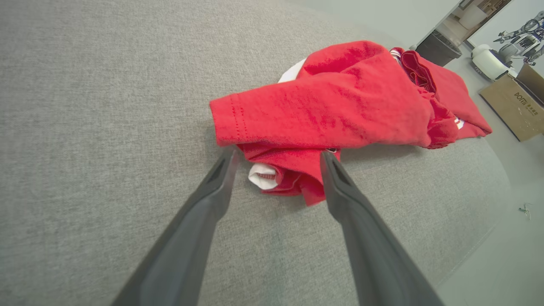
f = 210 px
Query: Which is further into the scene, the point at (x=165, y=129) or the point at (x=378, y=56)?
Result: The point at (x=378, y=56)
Query: Point to the garment, then give the depth in mm.
Result: (x=323, y=106), 143mm
